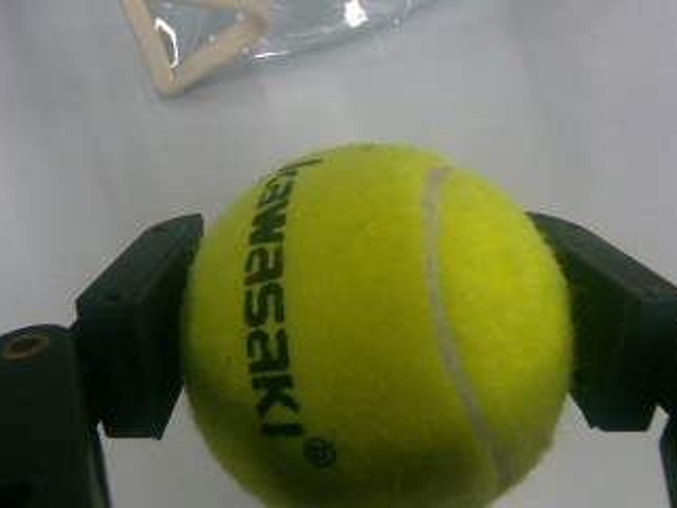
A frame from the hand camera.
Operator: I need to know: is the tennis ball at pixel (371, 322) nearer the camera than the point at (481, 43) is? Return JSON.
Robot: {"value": true}
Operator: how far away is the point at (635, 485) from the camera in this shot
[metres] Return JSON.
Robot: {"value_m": 0.216}
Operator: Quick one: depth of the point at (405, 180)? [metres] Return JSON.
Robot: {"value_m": 0.071}
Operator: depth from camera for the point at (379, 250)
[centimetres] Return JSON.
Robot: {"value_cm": 6.5}
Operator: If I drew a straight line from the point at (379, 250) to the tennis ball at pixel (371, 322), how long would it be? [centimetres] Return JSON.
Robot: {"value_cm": 1.0}
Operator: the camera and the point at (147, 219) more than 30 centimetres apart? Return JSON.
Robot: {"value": false}
